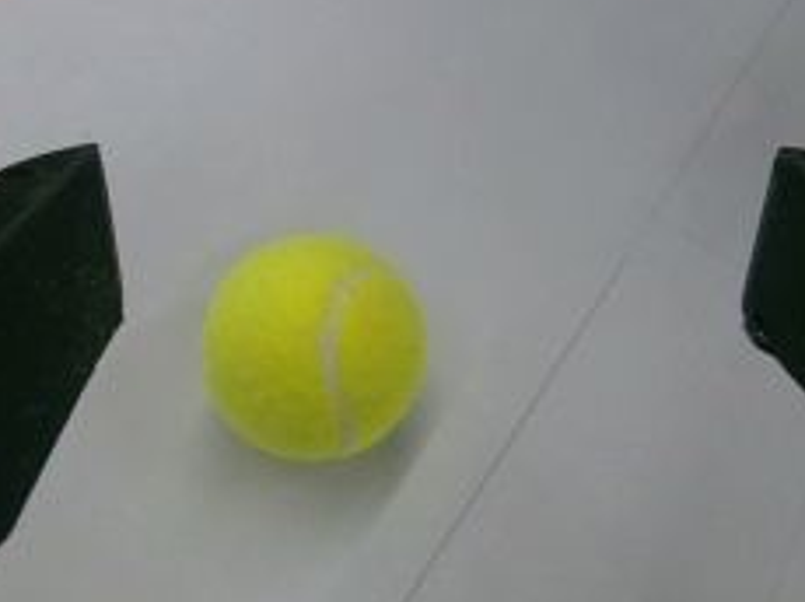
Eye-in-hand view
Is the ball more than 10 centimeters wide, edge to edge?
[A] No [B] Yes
A
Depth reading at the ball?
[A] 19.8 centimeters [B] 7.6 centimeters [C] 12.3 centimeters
A
